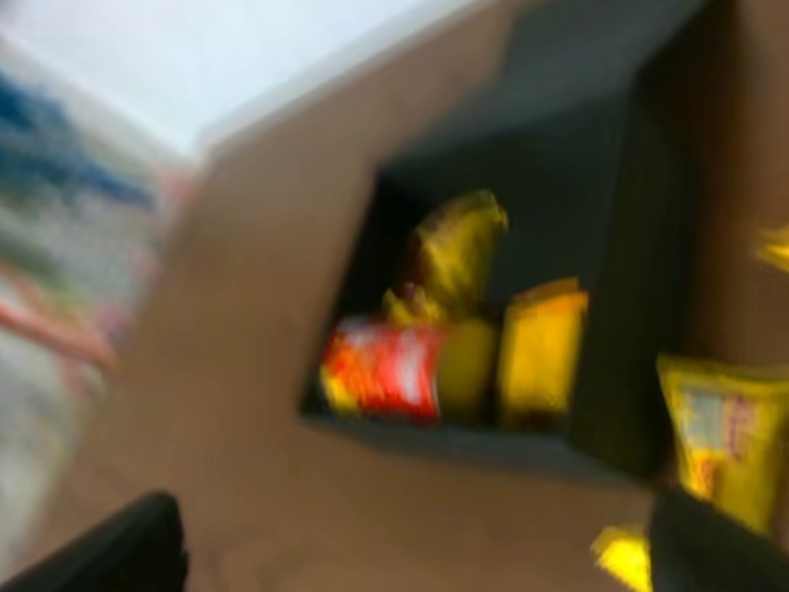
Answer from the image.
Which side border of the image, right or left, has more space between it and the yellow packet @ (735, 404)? left
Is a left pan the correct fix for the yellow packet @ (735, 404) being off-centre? no
